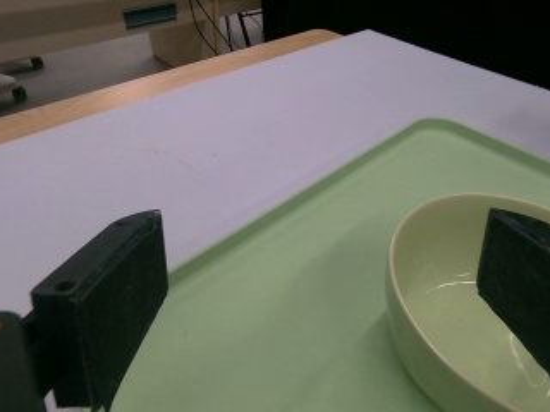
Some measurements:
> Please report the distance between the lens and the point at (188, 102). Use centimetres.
40.5
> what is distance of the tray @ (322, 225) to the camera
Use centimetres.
27.1
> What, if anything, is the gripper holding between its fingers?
Nothing; the fingers are apart
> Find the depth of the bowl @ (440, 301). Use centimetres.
22.2
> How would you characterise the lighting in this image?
Dim and somewhat uneven
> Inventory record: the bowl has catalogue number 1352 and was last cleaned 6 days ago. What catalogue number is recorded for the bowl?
The recorded catalogue number of the bowl is 1352.
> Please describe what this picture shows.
A pale green bowl rests on a light green tray on a white-covered table, with two dark gripper fingers at the edges of the view and part of a room in the background.
